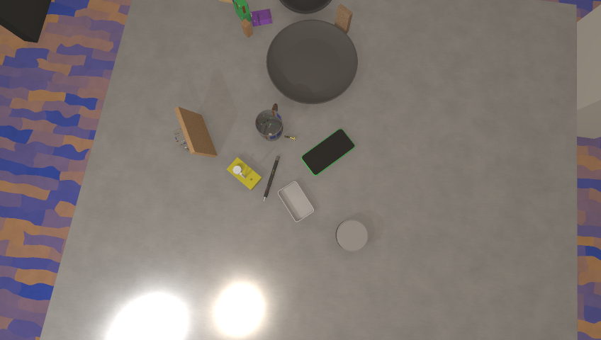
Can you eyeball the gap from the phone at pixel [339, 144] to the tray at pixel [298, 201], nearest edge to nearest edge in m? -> 0.050
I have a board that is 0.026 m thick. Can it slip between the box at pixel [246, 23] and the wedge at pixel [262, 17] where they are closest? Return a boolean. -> false
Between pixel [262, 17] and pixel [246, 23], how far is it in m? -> 0.073
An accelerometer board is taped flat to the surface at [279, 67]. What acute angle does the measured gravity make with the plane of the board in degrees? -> 73
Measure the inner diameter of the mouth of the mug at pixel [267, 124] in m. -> 0.071
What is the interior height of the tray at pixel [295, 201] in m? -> 0.012
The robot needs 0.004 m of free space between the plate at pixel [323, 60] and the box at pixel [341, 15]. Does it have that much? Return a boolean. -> true
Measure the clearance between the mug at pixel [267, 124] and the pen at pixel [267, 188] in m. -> 0.045
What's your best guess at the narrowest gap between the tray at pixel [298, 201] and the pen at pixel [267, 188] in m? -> 0.025
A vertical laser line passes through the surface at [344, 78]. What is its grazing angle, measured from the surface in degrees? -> 70
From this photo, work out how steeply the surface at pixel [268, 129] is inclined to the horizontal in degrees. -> 0
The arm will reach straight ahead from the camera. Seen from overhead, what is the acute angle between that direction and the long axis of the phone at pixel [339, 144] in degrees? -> 55
